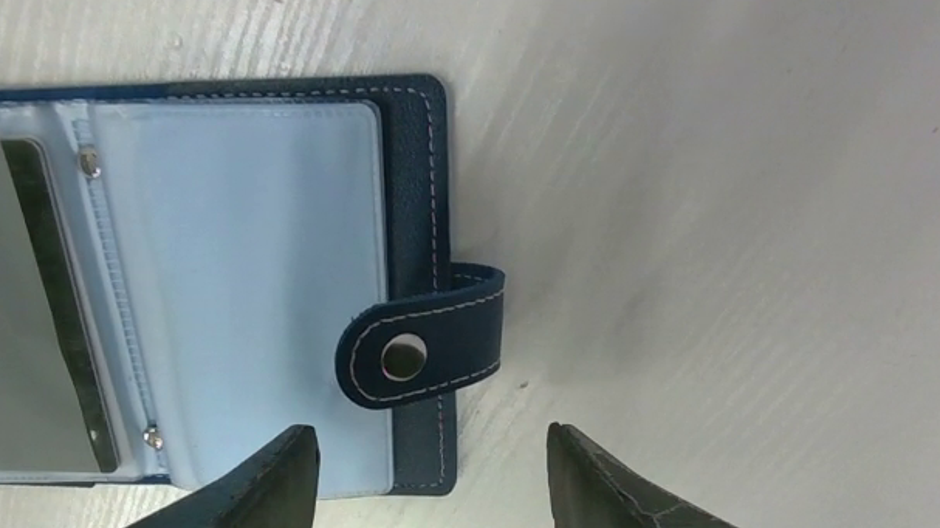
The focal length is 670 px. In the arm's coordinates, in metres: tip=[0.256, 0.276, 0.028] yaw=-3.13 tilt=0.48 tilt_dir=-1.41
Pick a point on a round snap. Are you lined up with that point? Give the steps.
Round snap: pixel (404, 349)
Spot straight below the gripper: (435, 402)
Offset right in the picture ≈ -0.004 m
Offset up in the picture ≈ 0.026 m
Picture right, in the arm's axes = (cos(yaw), sin(yaw)) = (cos(-3.13), sin(-3.13)) = (-1.000, -0.012)
Picture up, in the arm's axes = (-sin(yaw), cos(yaw)) = (0.012, -1.000)
Move = offset right × picture right + offset up × picture up = -0.004 × (-1.000, -0.012) + 0.026 × (0.012, -1.000) = (0.004, -0.026) m
New position = tip + move = (0.256, 0.276) + (0.004, -0.026) = (0.260, 0.250) m
Length of the move = √(0.004² + (-0.026)²) = 0.026 m
Lined up (within 0.02 m)? 0.026 ≥ 0.02, so no
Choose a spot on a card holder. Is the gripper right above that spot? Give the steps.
Card holder: pixel (245, 302)
Spot straight below the gripper: (435, 402)
Offset right in the picture ≈ -0.045 m
Offset up in the picture ≈ 0.025 m
Picture right, in the arm's axes = (cos(yaw), sin(yaw)) = (cos(-3.13), sin(-3.13)) = (-1.000, -0.012)
Picture up, in the arm's axes = (-sin(yaw), cos(yaw)) = (0.012, -1.000)
Move = offset right × picture right + offset up × picture up = -0.045 × (-1.000, -0.012) + 0.025 × (0.012, -1.000) = (0.045, -0.024) m
New position = tip + move = (0.256, 0.276) + (0.045, -0.024) = (0.301, 0.252) m
Length of the move = √(0.045² + (-0.024)²) = 0.051 m
Lined up (within 0.02 m)? 0.051 ≥ 0.02, so no
